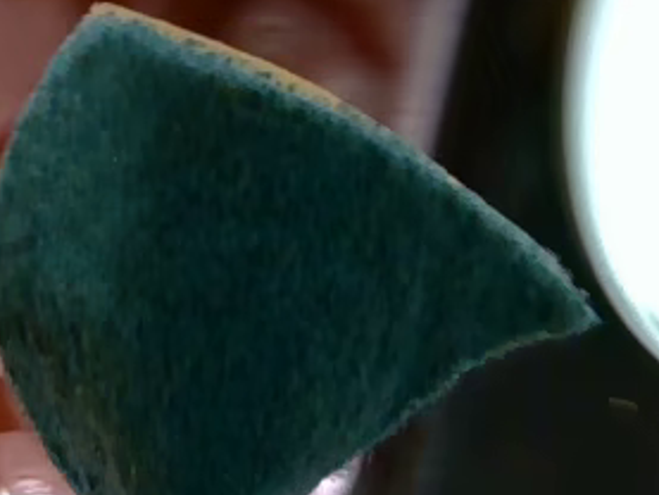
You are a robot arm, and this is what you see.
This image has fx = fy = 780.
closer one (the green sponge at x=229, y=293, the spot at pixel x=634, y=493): The green sponge at x=229, y=293
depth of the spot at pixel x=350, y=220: 88 mm
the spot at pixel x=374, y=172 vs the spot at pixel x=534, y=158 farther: The spot at pixel x=534, y=158
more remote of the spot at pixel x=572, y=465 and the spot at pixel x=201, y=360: The spot at pixel x=572, y=465
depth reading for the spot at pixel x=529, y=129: 229 mm
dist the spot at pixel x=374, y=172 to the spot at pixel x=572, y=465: 179 mm
